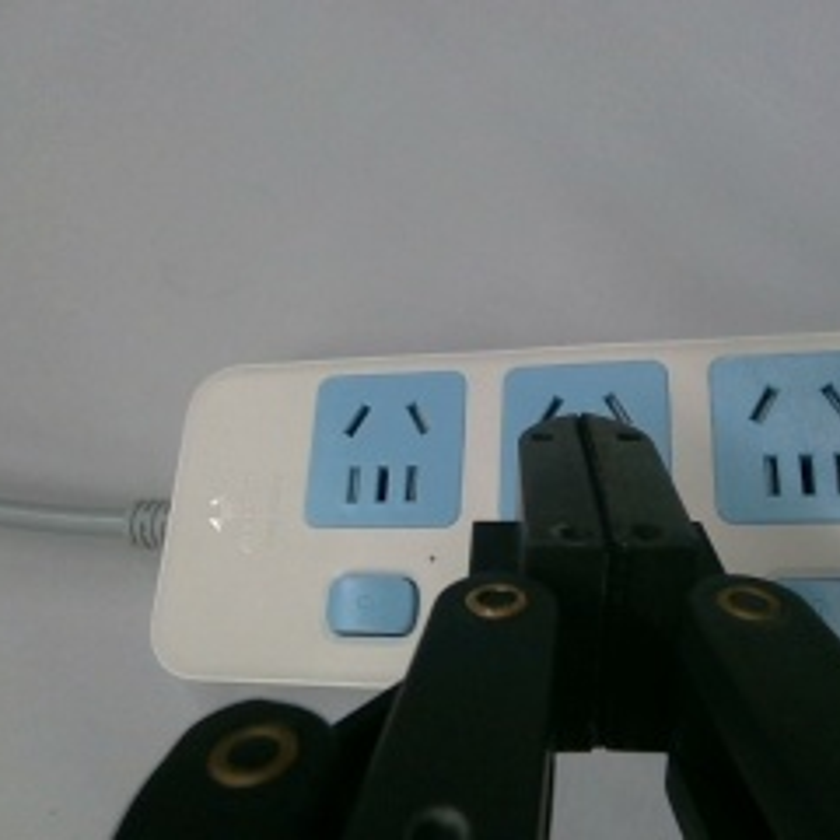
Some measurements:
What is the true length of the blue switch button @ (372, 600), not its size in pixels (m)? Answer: 0.018 m.
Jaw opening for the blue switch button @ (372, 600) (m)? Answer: 0.012 m.
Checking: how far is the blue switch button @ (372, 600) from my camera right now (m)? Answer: 0.151 m.
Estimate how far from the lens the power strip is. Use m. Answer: 0.163 m.
